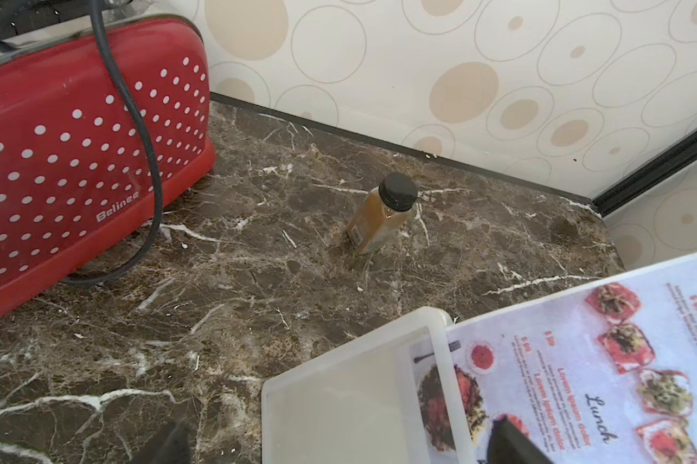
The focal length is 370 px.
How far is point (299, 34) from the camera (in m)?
0.49
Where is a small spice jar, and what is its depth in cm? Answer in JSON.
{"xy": [386, 211], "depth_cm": 40.7}
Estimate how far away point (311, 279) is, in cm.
43.1
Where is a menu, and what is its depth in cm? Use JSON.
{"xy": [653, 373], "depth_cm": 14.5}
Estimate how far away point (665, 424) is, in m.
0.14
